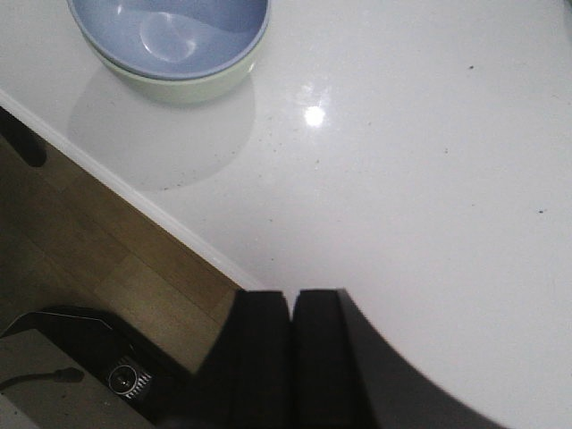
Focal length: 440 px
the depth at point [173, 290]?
about 106.4 centimetres

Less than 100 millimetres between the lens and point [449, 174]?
no

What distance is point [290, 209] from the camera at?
about 32.5 centimetres

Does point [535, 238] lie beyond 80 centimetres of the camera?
no

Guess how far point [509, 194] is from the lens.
about 34.2 centimetres

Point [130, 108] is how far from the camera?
about 34.7 centimetres

